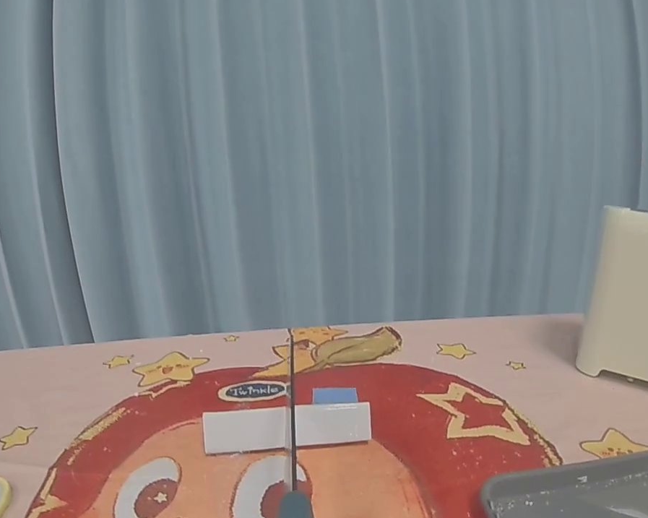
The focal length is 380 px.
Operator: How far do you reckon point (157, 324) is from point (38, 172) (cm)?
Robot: ~49.9 centimeters
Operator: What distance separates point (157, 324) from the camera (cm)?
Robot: ~89.9 centimeters
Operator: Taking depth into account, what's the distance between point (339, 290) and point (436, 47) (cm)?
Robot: ~60.6 centimeters
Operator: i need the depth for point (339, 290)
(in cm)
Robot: ~90.3 centimeters
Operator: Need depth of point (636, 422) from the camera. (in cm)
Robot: ~23.0 centimeters
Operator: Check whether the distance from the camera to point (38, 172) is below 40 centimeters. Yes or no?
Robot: no
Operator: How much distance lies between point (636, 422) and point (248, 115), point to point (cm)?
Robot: ~85.4 centimeters
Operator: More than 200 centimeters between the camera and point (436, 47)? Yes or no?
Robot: no
